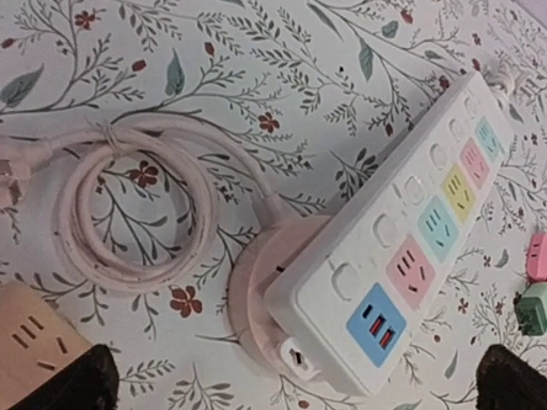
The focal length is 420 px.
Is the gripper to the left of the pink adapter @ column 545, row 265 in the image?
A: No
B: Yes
B
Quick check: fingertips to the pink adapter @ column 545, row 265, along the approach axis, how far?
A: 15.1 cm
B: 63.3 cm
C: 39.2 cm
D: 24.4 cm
D
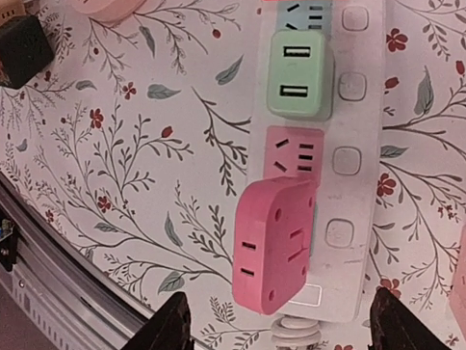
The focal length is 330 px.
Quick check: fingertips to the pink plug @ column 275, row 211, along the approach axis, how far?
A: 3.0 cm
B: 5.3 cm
B
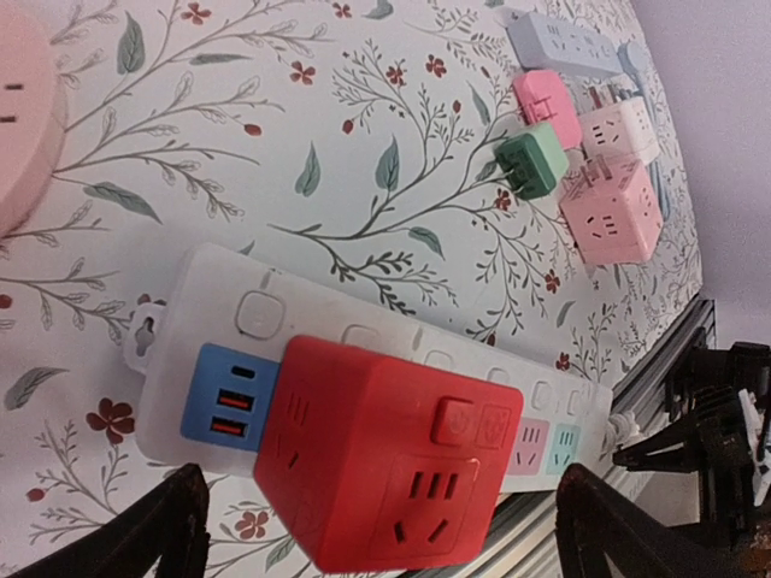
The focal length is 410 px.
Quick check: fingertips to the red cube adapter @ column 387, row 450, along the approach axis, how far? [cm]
0.6 cm
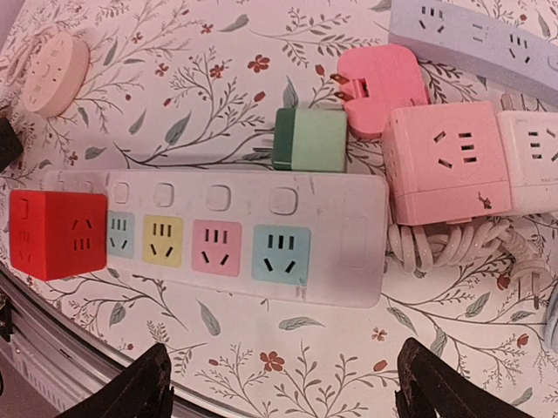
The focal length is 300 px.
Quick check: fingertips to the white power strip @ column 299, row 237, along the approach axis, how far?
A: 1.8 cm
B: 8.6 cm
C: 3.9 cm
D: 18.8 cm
B
